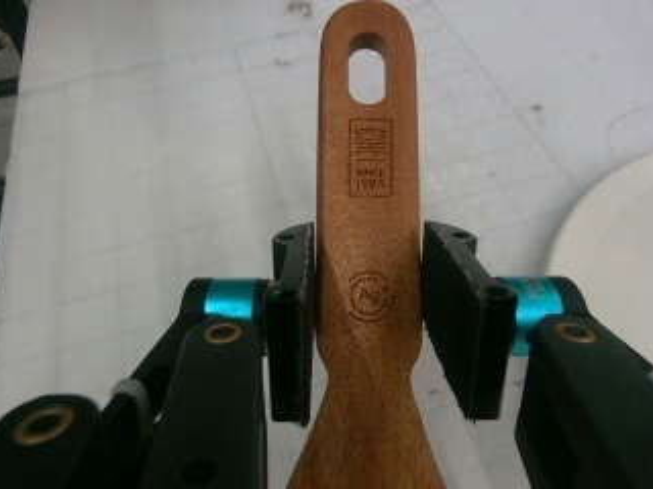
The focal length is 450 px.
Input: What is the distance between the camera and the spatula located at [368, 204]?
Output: Around 9.2 cm.
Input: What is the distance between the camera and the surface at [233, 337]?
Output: Around 6.7 cm.
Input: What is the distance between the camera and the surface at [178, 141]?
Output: Around 21.7 cm.
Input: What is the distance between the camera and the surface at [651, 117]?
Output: Around 21.5 cm.
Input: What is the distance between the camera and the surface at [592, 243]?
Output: Around 16.4 cm.
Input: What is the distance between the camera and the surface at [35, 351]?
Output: Around 16.1 cm.
